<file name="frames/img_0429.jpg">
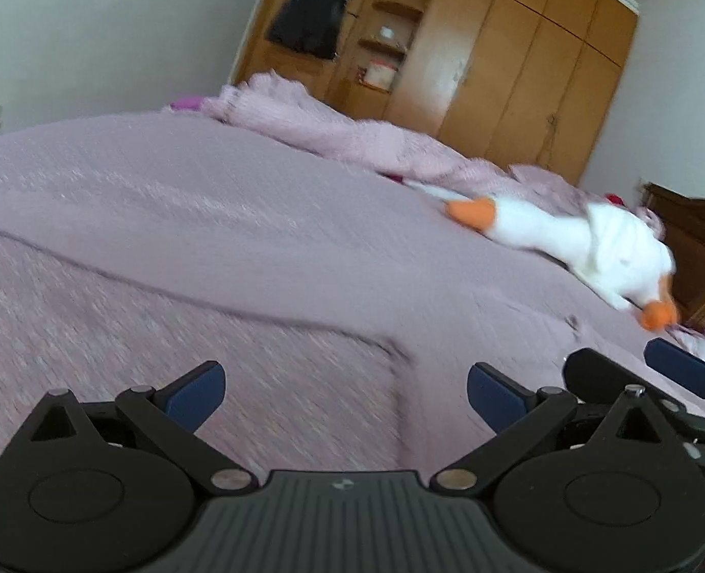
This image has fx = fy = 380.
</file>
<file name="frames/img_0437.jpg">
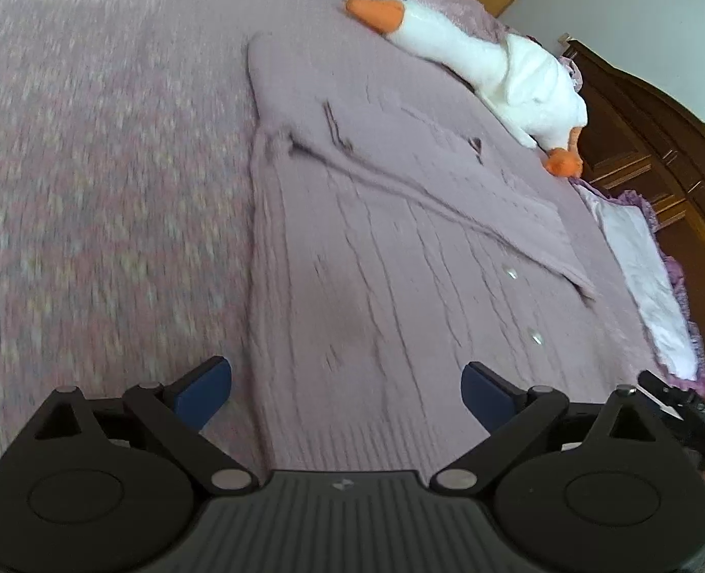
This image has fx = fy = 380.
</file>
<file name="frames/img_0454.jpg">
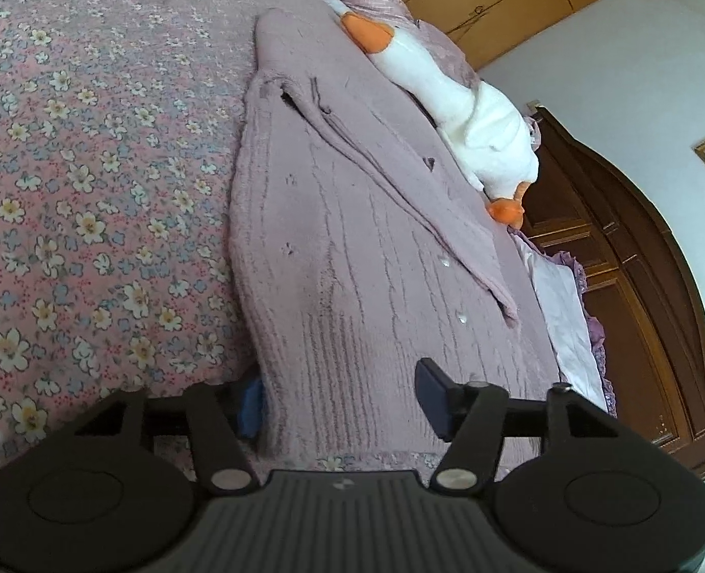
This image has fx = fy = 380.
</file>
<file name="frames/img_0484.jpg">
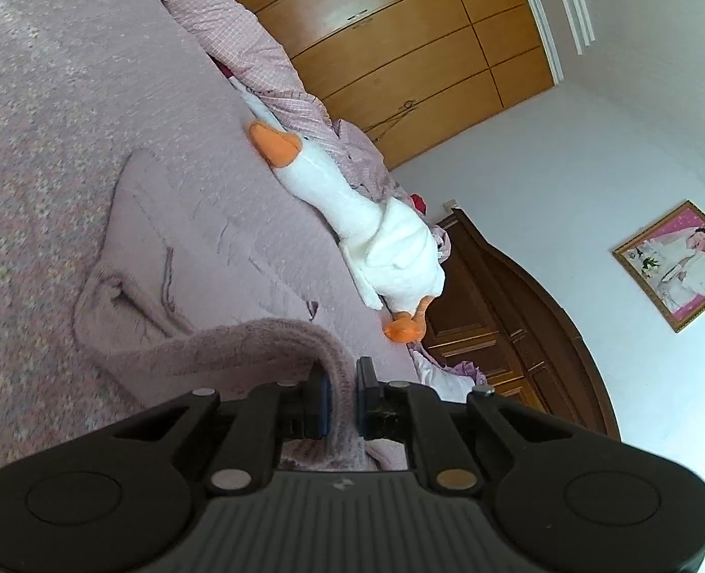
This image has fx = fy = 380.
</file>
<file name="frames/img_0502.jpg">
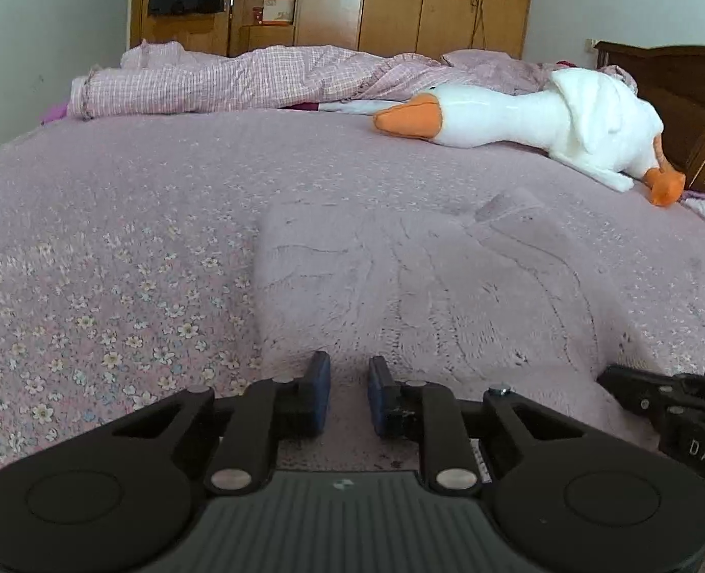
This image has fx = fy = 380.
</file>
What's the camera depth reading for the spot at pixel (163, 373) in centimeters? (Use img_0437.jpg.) 13.6
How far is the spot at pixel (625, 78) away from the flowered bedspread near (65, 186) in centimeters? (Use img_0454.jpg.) 271.5
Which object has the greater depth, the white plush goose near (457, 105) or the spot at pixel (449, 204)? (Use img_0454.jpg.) white plush goose near (457, 105)
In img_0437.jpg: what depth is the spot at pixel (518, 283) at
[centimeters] 35.9
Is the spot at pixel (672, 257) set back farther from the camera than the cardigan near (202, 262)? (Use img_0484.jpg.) yes
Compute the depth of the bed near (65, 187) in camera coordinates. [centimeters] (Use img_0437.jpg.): 14.4
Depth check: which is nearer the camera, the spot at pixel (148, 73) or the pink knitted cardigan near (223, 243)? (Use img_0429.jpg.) pink knitted cardigan near (223, 243)
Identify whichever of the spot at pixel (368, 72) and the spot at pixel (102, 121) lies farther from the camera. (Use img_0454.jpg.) spot at pixel (368, 72)
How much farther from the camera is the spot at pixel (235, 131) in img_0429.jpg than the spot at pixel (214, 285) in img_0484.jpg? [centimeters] 52.1
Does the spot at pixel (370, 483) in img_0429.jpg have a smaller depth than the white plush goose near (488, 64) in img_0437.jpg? yes
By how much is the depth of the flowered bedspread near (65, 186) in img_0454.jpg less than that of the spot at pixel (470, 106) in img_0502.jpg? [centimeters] 51.9
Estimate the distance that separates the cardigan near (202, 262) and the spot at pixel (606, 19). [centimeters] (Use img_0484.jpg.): 295.2
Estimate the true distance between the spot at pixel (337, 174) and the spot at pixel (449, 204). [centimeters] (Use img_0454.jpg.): 32.5
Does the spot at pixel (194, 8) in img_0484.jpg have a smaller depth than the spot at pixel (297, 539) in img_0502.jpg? no
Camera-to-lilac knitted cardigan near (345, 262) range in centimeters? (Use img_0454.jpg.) 23.6
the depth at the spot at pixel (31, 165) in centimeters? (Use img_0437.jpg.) 13.5
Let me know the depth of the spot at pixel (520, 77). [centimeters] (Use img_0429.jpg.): 242.6
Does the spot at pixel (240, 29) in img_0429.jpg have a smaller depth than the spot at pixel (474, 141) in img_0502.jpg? no
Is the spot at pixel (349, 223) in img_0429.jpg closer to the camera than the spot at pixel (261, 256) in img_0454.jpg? no
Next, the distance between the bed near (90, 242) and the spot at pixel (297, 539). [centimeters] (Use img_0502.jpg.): 31.0
